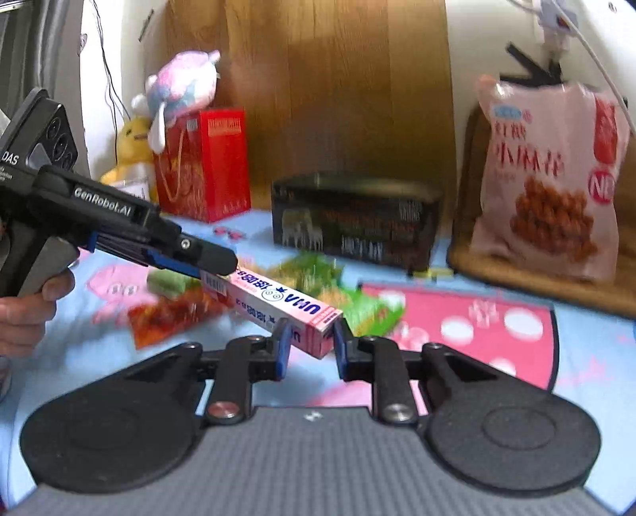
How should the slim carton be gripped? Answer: Grip it gently across its narrow sides so the cardboard doesn't get crushed.
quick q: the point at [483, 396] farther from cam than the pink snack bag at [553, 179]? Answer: No
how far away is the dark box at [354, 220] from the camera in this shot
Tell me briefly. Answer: Estimated at 32.2 cm.
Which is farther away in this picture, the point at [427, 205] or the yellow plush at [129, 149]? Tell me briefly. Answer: Farther: the yellow plush at [129, 149]
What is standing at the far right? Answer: A pink snack bag
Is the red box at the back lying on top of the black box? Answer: No, the red box stands on the table to the left of the black box.
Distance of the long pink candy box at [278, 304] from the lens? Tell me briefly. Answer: It's about 15.2 cm away.
